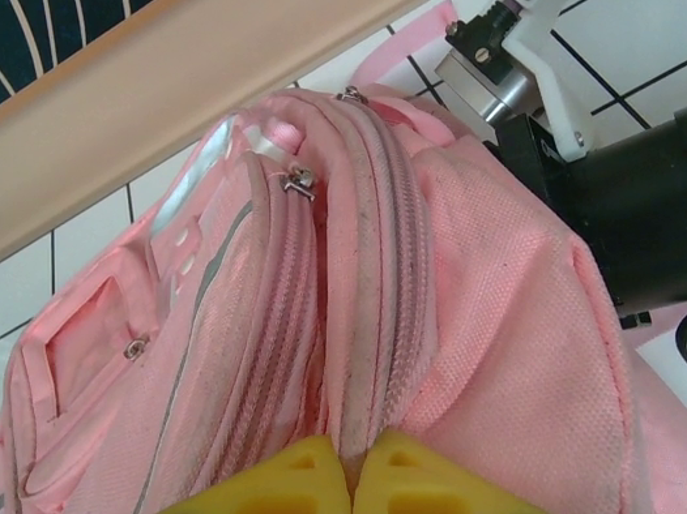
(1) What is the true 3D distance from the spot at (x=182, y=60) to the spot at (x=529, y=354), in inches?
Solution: Best guess: 18.9 inches.
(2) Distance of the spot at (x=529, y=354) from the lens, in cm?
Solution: It's roughly 9.2 centimetres from the lens.
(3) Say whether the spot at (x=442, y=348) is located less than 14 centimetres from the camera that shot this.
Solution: Yes
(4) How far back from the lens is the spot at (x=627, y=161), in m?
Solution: Close to 0.156 metres.
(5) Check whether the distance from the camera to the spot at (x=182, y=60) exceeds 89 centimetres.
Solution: No
